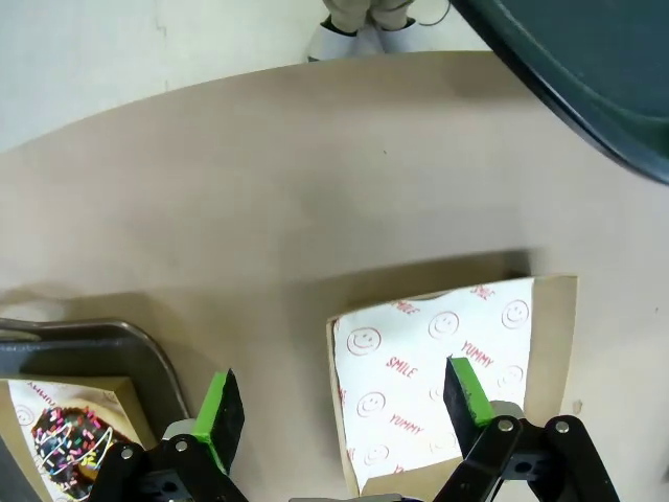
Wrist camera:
- Pixel (23, 294) and pixel (585, 235): distance?
1: 0.356 m
2: 0.612 m
- 1
- Roughly how far is pixel (163, 26) from pixel (130, 225) in the actual scene?
1: 1.476 m
2: 0.927 m
- 2
- Give me the depth of pixel (96, 329).
1: 0.044 m
2: 0.109 m
3: 0.172 m
4: 0.069 m
- 3
